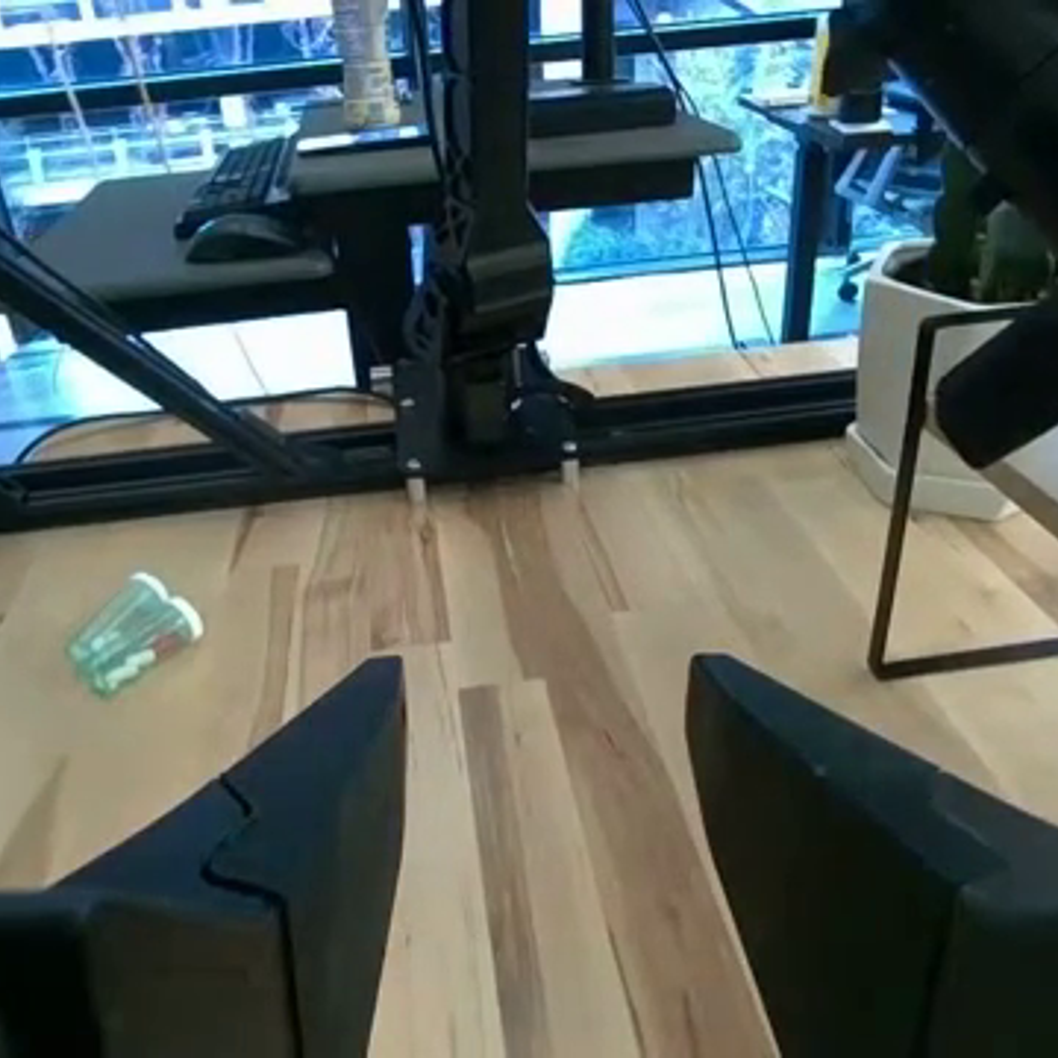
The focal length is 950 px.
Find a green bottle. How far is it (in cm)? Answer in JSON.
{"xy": [139, 636], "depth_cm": 51.7}
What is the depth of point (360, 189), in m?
0.924
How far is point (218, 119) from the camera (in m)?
3.504
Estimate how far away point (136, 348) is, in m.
0.605
